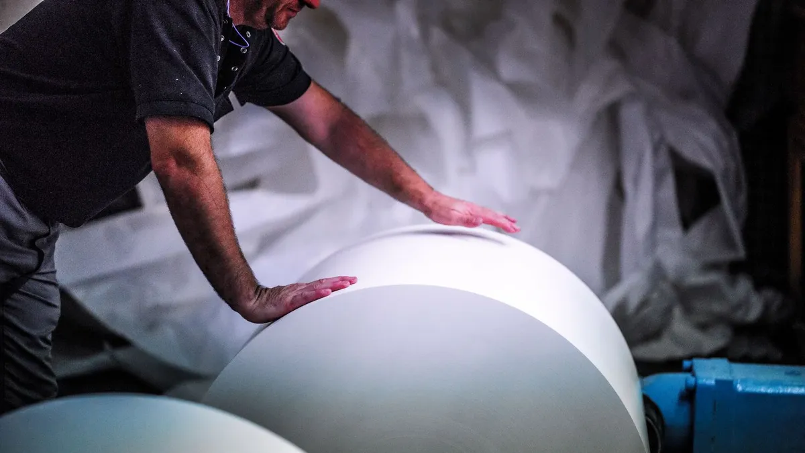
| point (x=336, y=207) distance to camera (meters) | 2.7 |
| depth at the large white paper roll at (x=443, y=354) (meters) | 1.9 |
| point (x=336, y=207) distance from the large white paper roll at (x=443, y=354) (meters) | 0.9 |
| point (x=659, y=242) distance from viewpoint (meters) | 2.8 |
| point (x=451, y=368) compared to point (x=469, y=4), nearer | point (x=451, y=368) |
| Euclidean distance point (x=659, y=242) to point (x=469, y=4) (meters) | 0.7 |
